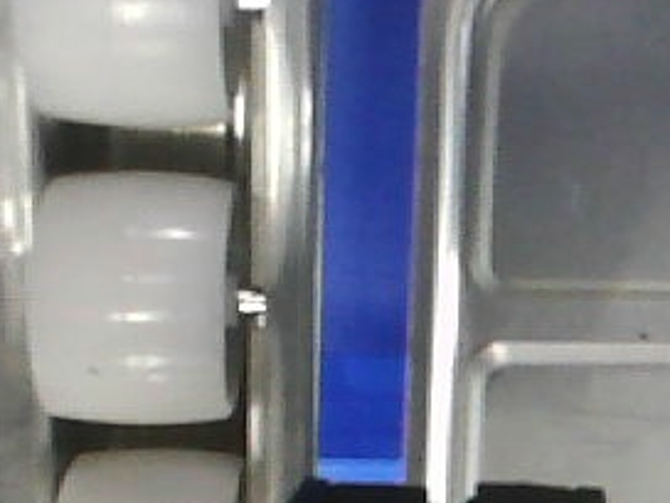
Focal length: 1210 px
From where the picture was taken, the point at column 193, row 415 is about 185 millimeters away.
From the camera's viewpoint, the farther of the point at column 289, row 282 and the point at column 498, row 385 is the point at column 289, row 282.
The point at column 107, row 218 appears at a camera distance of 184 millimeters.
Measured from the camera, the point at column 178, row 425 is 195 millimeters away.
